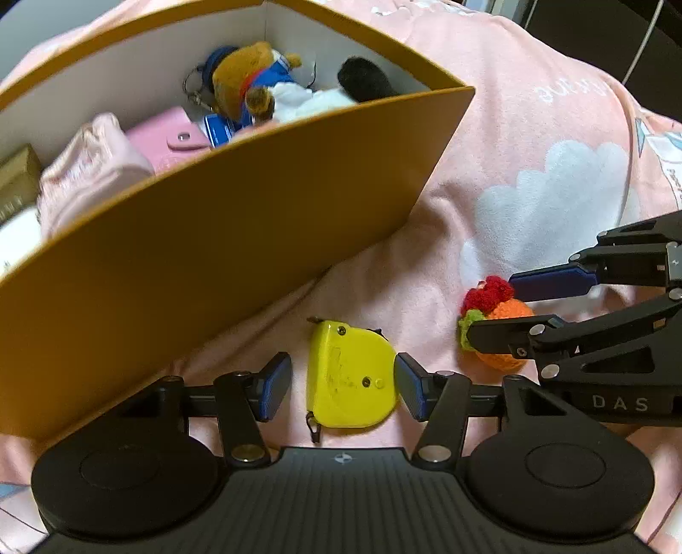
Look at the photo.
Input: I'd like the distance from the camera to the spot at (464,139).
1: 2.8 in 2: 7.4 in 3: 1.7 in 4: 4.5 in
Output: 2
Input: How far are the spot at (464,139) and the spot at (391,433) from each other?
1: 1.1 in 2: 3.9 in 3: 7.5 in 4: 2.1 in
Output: 3
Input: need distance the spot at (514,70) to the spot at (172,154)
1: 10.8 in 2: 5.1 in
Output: 1
